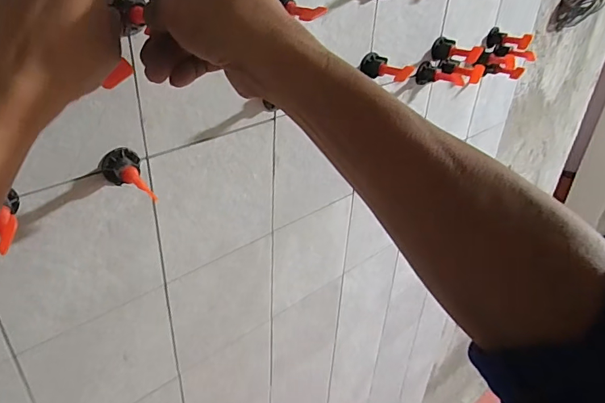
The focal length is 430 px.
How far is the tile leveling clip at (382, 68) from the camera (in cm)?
50.8
